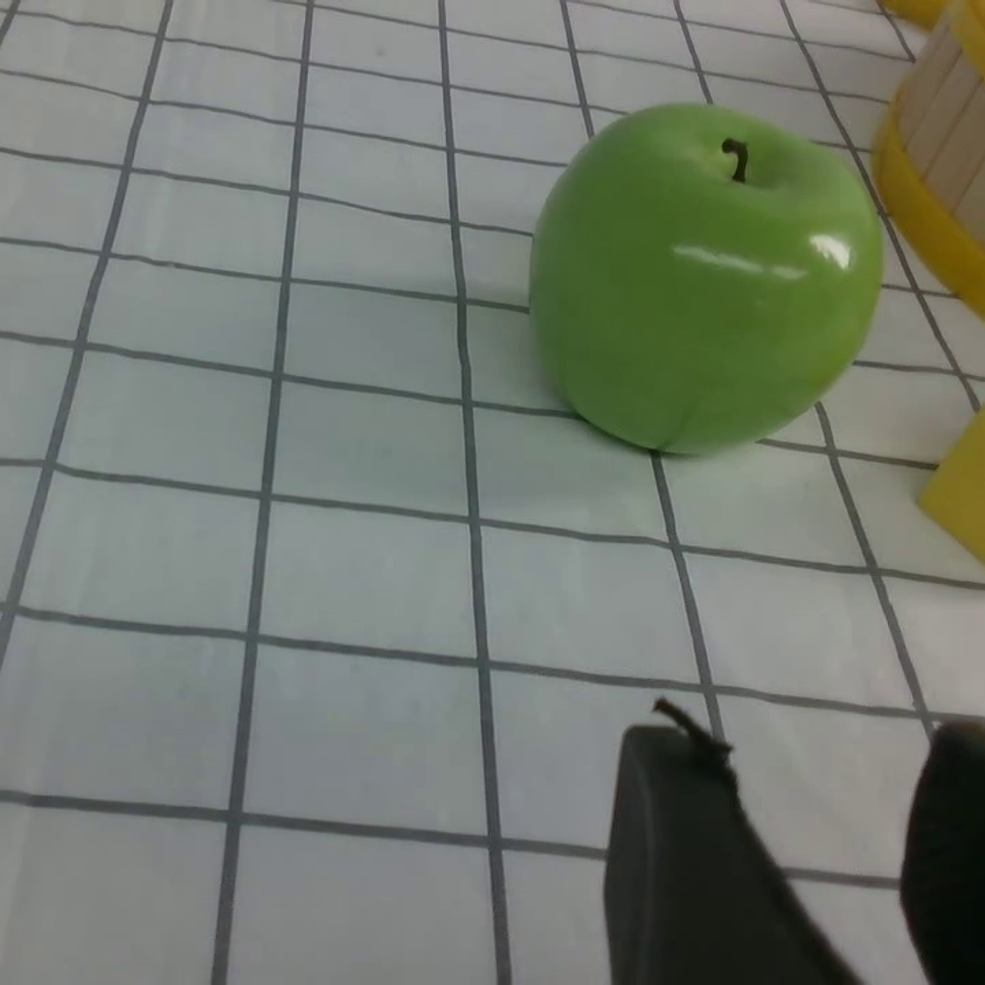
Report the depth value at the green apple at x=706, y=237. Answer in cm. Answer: 26.2 cm.
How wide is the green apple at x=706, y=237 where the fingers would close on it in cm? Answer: 7.7 cm.
